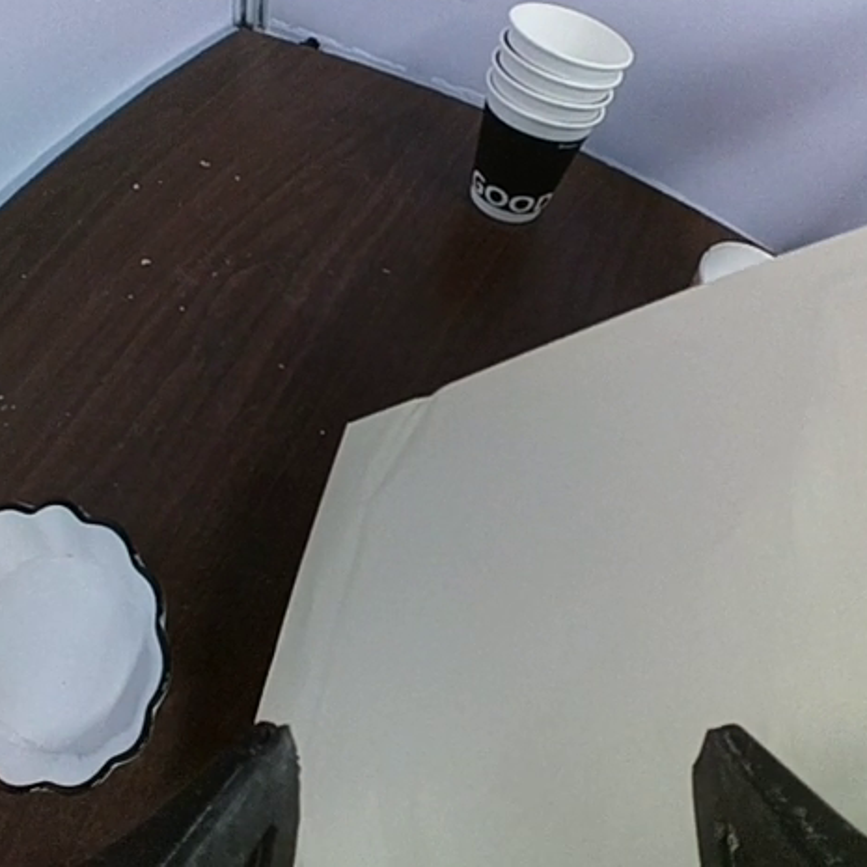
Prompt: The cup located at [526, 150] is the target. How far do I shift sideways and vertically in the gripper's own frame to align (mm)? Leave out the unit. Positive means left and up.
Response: (-19, 103)

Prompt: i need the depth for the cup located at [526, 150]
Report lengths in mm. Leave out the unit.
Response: 411

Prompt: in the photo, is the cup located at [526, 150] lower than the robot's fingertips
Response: no

